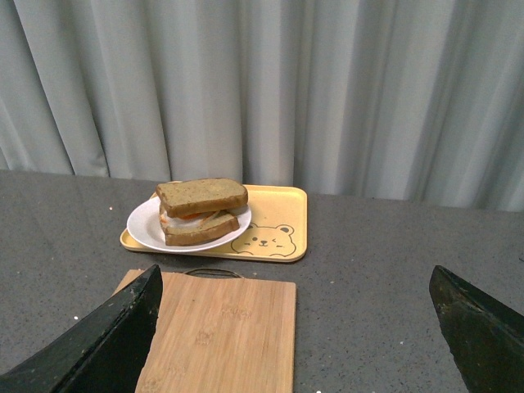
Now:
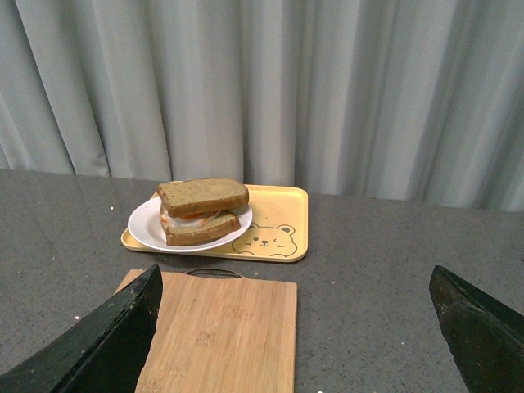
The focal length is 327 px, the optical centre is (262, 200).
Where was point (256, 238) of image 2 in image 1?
[255, 238]
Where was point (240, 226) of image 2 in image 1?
[239, 226]
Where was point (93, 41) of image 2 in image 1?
[92, 41]
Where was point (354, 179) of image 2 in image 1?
[353, 179]
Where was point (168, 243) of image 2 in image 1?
[167, 243]
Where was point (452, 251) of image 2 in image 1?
[451, 251]
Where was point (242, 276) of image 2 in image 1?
[241, 276]
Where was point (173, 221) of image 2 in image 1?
[172, 221]
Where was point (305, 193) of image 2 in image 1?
[304, 193]
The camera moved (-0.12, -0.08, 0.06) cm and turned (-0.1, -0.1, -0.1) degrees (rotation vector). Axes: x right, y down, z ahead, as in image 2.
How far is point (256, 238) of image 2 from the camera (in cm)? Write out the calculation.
Match in image 1: (255, 238)
Lens distortion: small
Without the rotation = (255, 238) rotated by (0.1, 0.1, 0.1) degrees = (256, 237)
Shift in y = 237 - 238 = -1 px, too small to triangulate
Depth by eye ≈ 55.0 cm
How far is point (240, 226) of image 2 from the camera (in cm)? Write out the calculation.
Match in image 1: (239, 226)
Lens distortion: small
Without the rotation = (239, 226) rotated by (0.1, 0.1, 0.1) degrees = (240, 225)
Shift in y = 225 - 226 = -1 px, too small to triangulate
Depth by eye ≈ 52.7 cm
